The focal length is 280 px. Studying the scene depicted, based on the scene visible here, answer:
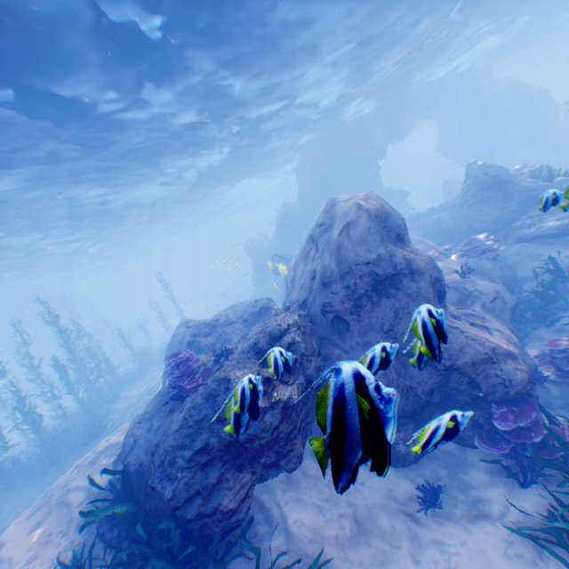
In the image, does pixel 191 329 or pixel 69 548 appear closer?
pixel 69 548

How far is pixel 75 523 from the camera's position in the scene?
20.7 feet

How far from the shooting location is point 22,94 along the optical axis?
29.4ft

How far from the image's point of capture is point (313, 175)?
2914 centimetres

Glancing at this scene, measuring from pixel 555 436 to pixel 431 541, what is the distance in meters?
2.81

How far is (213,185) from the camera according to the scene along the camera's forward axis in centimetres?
2858

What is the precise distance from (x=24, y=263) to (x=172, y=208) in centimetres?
1381

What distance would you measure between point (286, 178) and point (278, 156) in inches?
548

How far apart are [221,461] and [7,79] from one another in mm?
11854

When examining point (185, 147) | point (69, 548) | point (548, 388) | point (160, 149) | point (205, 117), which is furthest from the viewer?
point (185, 147)

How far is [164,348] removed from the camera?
26.0 metres

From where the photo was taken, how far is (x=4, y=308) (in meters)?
32.3

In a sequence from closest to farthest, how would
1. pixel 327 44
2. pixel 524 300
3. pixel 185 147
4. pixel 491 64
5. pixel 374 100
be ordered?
pixel 524 300 < pixel 327 44 < pixel 185 147 < pixel 374 100 < pixel 491 64

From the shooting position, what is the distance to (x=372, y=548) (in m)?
4.71

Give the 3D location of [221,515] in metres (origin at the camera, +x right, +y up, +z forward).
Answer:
(-1.01, -3.72, 4.59)

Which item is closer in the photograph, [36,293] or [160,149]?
[160,149]

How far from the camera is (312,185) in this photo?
96.2ft

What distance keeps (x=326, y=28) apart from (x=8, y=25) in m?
11.5

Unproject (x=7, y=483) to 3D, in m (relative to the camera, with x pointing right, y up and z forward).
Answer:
(-11.75, -8.43, 12.07)

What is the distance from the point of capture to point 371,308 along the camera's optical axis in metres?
6.40

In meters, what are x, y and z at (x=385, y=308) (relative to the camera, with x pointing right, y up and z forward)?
(2.24, -0.52, 6.32)

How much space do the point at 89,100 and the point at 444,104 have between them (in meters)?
33.2

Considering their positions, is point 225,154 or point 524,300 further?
point 225,154
